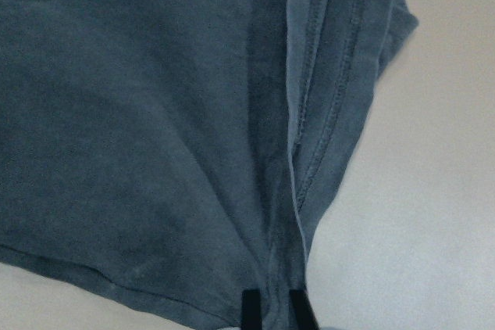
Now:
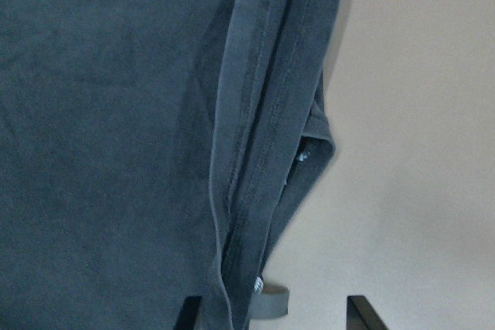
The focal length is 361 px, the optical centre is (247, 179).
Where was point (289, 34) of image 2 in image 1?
out of view
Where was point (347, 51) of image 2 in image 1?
out of view
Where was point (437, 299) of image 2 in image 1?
out of view
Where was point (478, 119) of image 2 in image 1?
out of view
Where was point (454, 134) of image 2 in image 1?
out of view
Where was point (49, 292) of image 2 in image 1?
out of view
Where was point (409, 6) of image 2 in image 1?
out of view
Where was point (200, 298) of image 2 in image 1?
on the gripper
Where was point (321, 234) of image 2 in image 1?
out of view
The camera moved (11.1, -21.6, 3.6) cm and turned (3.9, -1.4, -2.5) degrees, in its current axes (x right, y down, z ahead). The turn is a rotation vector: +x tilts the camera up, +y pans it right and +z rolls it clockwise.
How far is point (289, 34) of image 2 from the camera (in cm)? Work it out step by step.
Match in image 1: out of view, so can't triangulate
Depth ~ 24.1 cm
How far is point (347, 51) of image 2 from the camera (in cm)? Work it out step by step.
Match in image 1: out of view, so can't triangulate
Depth ~ 27.6 cm
